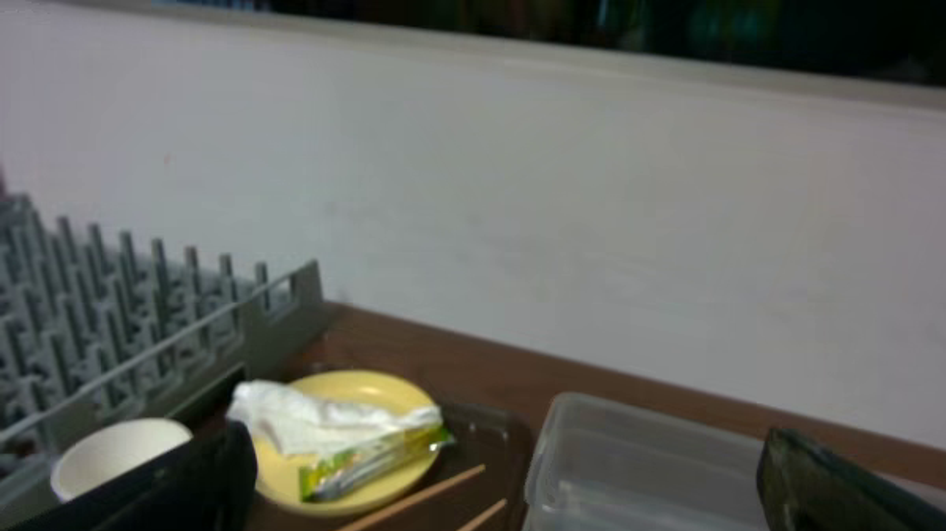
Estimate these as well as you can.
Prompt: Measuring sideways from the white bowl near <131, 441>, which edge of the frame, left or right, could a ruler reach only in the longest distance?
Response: right

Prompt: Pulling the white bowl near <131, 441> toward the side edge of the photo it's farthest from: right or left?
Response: right

